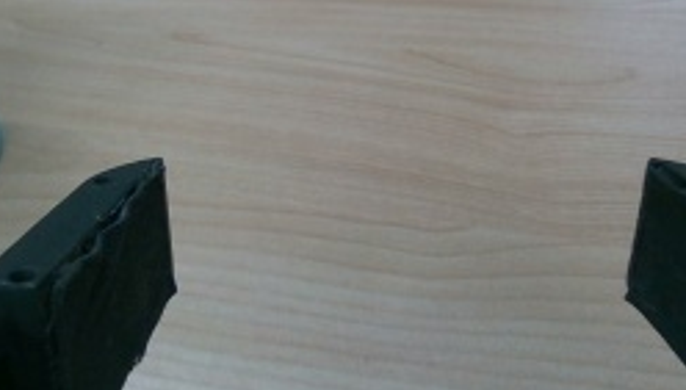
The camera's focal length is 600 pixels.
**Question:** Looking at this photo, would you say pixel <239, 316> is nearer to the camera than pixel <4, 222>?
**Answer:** Yes.

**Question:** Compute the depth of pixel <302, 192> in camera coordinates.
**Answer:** 21.8 centimeters.

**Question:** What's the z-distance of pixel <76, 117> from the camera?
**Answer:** 25.3 centimeters.

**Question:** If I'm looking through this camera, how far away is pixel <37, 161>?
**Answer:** 23.7 centimeters.

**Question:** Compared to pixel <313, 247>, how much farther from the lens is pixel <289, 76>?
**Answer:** 5.7 centimeters.

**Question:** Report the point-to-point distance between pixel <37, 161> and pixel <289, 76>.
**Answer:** 10.8 centimeters.

